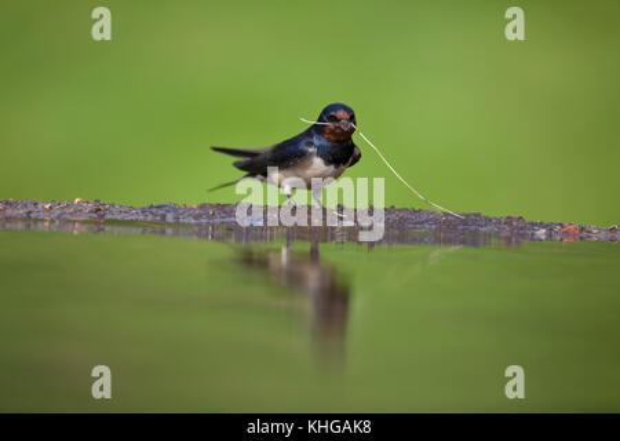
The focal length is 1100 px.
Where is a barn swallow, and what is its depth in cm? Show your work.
Pixel: (303, 153)
Edge pixels: (211, 189), (354, 130)
Size in pixels = sqrt((354 - 211)^2 + (189 - 130)^2) = 155 px
Actual size ≈ 14.5 cm
Depth = focal length * actual size / size in pixels = 1100 * 14.5 / 155 = 102.9 cm
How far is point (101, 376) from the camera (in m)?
0.574
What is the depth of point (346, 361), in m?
0.592
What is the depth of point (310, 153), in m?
1.029
